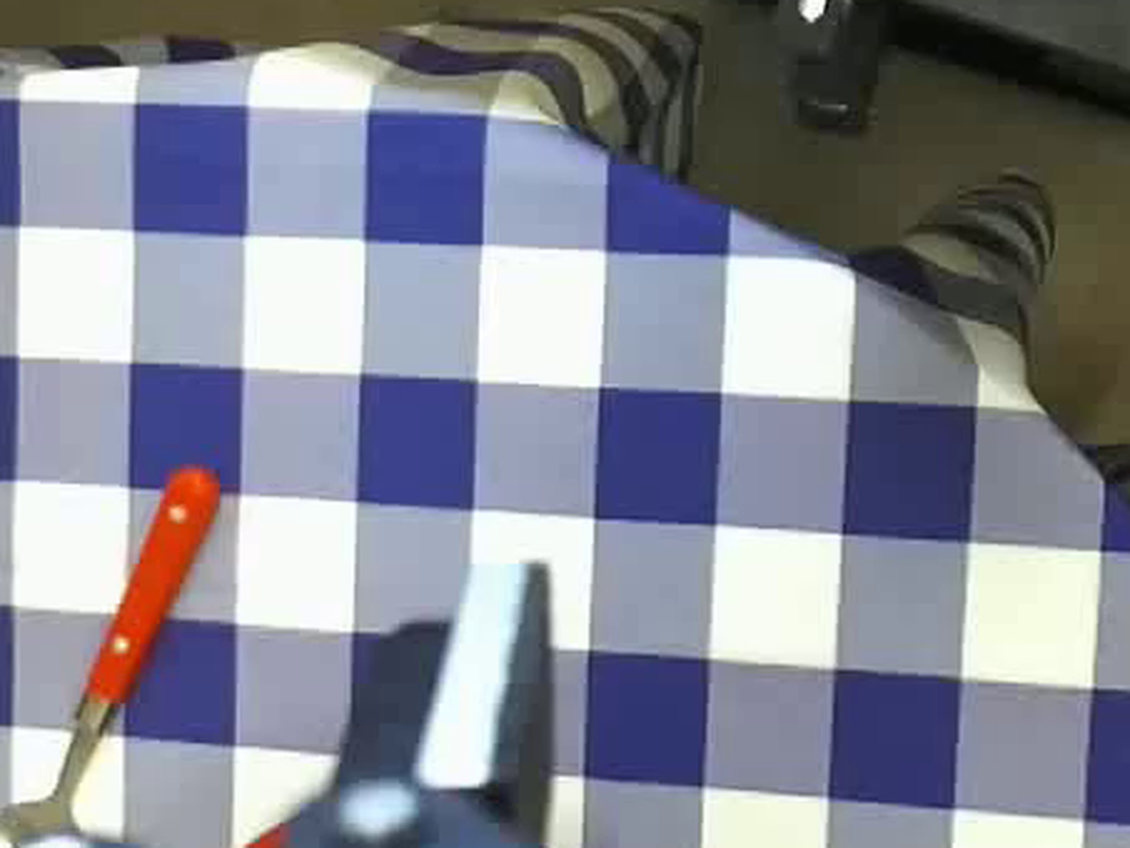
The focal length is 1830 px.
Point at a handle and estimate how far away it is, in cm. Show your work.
Position in the image: (193, 495)
Edges: (106, 704), (203, 469)
Apparent size = √((203 - 106)² + (704 - 469)²) = 254 px
True size ≈ 8.8 cm
Depth = focal length · true size / apparent size = 1830 · 8.8 / 254 = 63.4 cm
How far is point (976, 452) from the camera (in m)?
0.58
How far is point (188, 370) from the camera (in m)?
0.62
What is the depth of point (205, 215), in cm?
61.4
